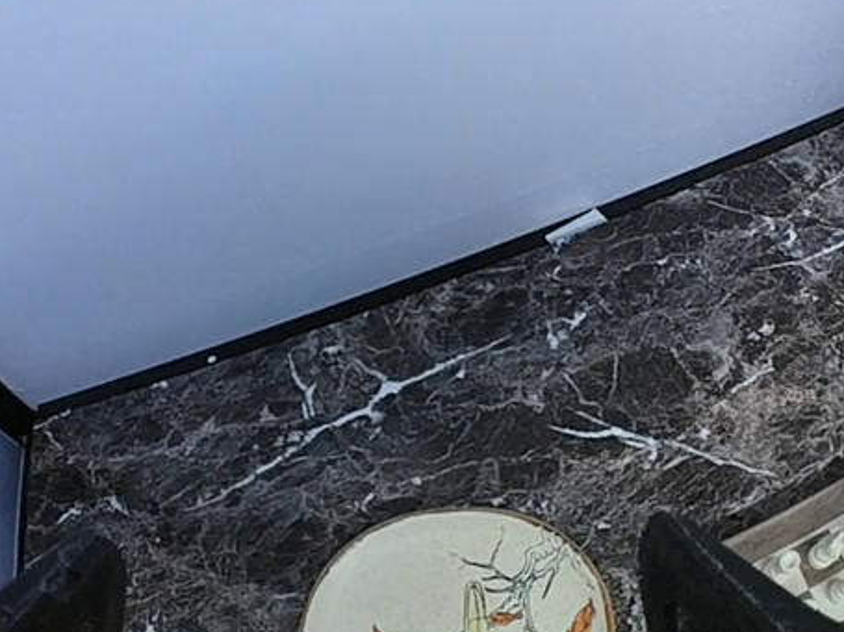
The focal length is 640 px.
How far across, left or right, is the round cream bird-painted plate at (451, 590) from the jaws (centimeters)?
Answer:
5.0 right
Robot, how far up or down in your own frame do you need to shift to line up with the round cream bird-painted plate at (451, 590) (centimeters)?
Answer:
27.1 down
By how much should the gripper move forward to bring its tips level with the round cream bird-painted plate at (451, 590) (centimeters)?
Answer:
17.5
